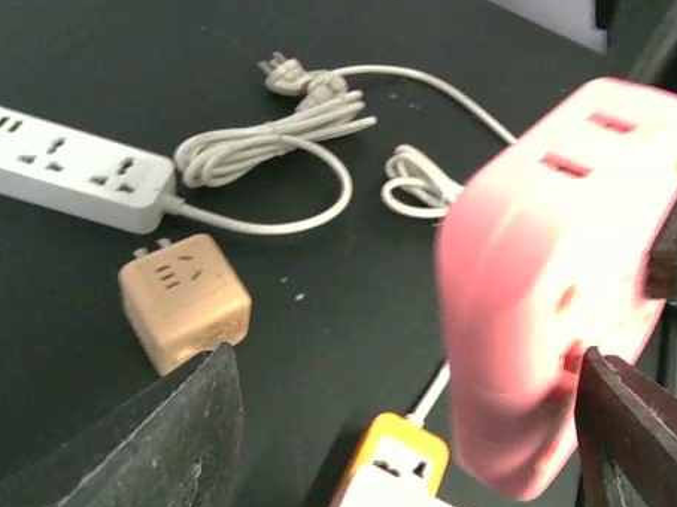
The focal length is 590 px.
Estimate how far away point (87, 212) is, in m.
0.404
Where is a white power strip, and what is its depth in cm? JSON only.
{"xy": [8, 152], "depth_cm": 39.1}
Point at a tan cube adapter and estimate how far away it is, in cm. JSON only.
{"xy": [187, 301], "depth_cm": 33.3}
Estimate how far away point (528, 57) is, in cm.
70.0
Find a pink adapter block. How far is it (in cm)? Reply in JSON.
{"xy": [545, 239], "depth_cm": 7.1}
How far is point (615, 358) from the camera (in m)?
0.089
